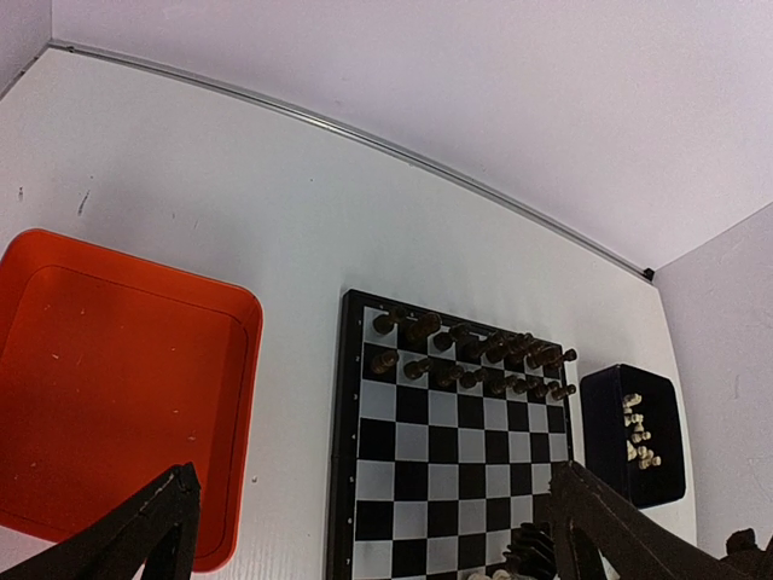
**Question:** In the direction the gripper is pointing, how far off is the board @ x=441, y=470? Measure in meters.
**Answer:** Close to 0.157m.

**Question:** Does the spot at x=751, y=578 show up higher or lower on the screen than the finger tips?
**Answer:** In the shot, the spot at x=751, y=578 appears lower than the finger tips.

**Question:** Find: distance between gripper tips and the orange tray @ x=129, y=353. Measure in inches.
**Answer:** It's 9.4in.

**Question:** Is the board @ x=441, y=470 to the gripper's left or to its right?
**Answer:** Hmm, right.

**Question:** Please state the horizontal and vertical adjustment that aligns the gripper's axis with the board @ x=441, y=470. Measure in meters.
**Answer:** Shift 0.055m to the right and 0.190m down.

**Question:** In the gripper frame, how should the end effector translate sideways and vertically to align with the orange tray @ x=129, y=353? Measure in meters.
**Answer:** You'd move 0.175m to the left and 0.068m down.

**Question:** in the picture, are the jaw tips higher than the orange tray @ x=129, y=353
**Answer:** No.

